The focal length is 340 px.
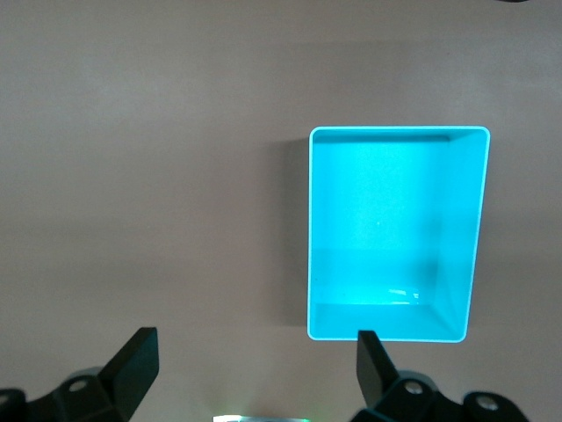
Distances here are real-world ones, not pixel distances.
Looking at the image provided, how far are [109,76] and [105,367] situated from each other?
53.5 centimetres

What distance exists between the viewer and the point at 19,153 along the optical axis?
1.840ft

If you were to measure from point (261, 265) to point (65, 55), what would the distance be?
0.454 metres

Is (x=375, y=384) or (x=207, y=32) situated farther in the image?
(x=207, y=32)

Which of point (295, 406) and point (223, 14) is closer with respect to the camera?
point (223, 14)

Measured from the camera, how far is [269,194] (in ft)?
1.819

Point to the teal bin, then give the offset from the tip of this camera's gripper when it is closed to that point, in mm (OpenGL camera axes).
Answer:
(397, 131), offset (165, 169, -296)

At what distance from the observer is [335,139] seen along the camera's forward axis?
0.519 m

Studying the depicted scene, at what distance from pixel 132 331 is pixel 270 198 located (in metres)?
0.357

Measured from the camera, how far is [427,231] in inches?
21.90

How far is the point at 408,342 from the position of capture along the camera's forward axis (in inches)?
23.44

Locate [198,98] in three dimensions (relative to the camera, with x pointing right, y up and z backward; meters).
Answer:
(-0.132, 0.177, -0.529)

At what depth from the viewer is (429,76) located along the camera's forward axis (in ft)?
1.661

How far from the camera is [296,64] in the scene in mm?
512

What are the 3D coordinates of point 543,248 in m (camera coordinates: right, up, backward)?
(0.424, -0.059, -0.549)

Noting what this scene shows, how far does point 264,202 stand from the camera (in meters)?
0.557

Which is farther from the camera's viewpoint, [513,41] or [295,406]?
[295,406]

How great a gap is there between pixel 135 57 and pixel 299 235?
379mm
